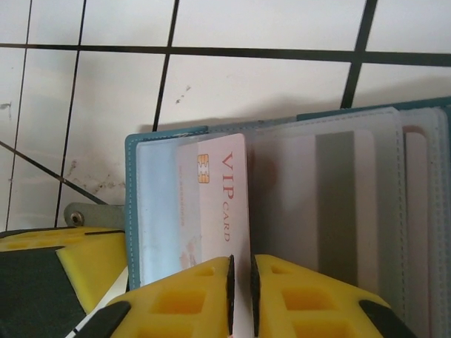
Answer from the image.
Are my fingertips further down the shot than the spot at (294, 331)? No.
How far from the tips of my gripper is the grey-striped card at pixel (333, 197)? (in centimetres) 3.8 centimetres.
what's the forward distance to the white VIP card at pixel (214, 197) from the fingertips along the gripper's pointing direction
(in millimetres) 18 millimetres.
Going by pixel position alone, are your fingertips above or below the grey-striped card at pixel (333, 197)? Below.
